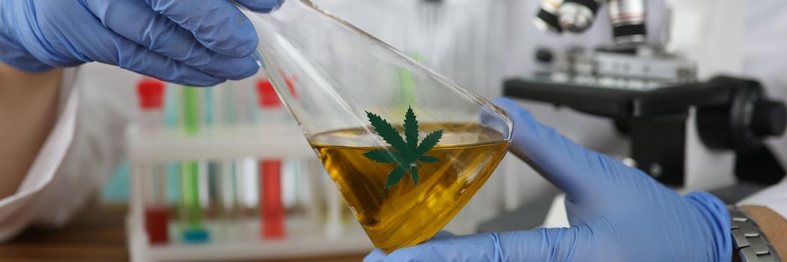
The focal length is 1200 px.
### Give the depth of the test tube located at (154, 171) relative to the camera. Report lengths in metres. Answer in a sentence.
Its depth is about 1.017 m.

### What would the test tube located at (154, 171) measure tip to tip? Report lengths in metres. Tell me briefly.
Best guess, 0.140 m.

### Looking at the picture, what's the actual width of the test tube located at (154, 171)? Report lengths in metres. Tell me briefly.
roughly 0.014 m

